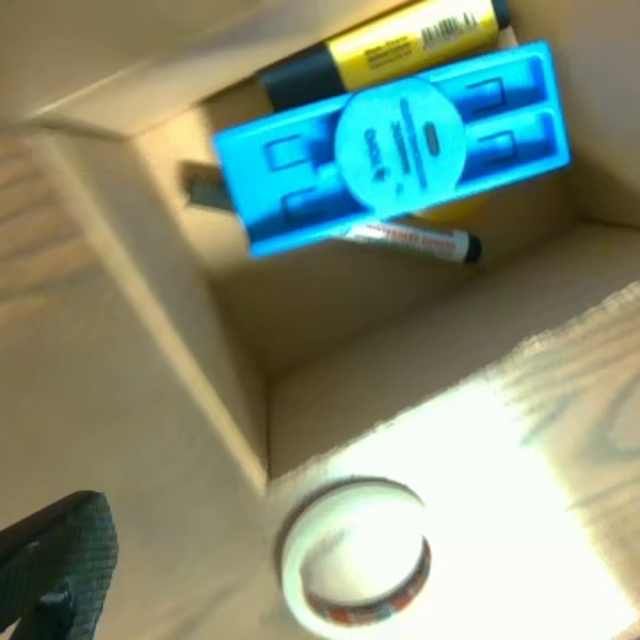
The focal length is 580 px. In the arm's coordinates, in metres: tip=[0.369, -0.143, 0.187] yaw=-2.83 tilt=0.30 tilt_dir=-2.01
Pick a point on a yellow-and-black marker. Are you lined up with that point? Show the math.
Yellow-and-black marker: pixel (392, 36)
Where the gripper would land: (291, 296)
Offset right in the picture ≈ 0.043 m
Offset up in the picture ≈ 0.115 m
Picture right, in the arm's axes = (cos(yaw), sin(yaw)) = (cos(-2.83), sin(-2.83)) = (-0.952, -0.307)
Picture up, in the arm's axes = (-sin(yaw), cos(yaw)) = (0.307, -0.952)
Move = offset right * picture right + offset up * picture up = 0.043 * (-0.952, -0.307) + 0.115 * (0.307, -0.952) = (-0.006, -0.123) m
Target = tip + move = (0.369, -0.143) + (-0.006, -0.123) = (0.363, -0.266) m
Length of the move = sqrt((-0.006)^2 + (-0.123)^2) = 0.123 m
Lined up (within 0.02 m)? 0.123 >= 0.02, so no
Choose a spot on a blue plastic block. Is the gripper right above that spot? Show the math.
Blue plastic block: pixel (395, 146)
Where the gripper would land: (291, 296)
Offset right in the picture ≈ 0.039 m
Offset up in the picture ≈ 0.068 m
Picture right, in the arm's axes = (cos(yaw), sin(yaw)) = (cos(-2.83), sin(-2.83)) = (-0.952, -0.307)
Picture up, in the arm's axes = (-sin(yaw), cos(yaw)) = (0.307, -0.952)
Move = offset right * picture right + offset up * picture up = 0.039 * (-0.952, -0.307) + 0.068 * (0.307, -0.952) = (-0.016, -0.077) m
Target = tip + move = (0.369, -0.143) + (-0.016, -0.077) = (0.353, -0.220) m
Length of the move = sqrt((-0.016)^2 + (-0.077)^2) = 0.079 m
Lined up (within 0.02 m)? 0.079 >= 0.02, so no
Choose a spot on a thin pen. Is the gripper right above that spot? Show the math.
Thin pen: pixel (409, 239)
Where the gripper would land: (291, 296)
Offset right in the picture ≈ 0.054 m
Offset up in the picture ≈ 0.029 m
Picture right, in the arm's axes = (cos(yaw), sin(yaw)) = (cos(-2.83), sin(-2.83)) = (-0.952, -0.307)
Picture up, in the arm's axes = (-sin(yaw), cos(yaw)) = (0.307, -0.952)
Move = offset right * picture right + offset up * picture up = 0.054 * (-0.952, -0.307) + 0.029 * (0.307, -0.952) = (-0.043, -0.044) m
Target = tip + move = (0.369, -0.143) + (-0.043, -0.044) = (0.326, -0.187) m
Length of the move = sqrt((-0.043)^2 + (-0.044)^2) = 0.062 m
Lined up (within 0.02 m)? 0.062 >= 0.02, so no
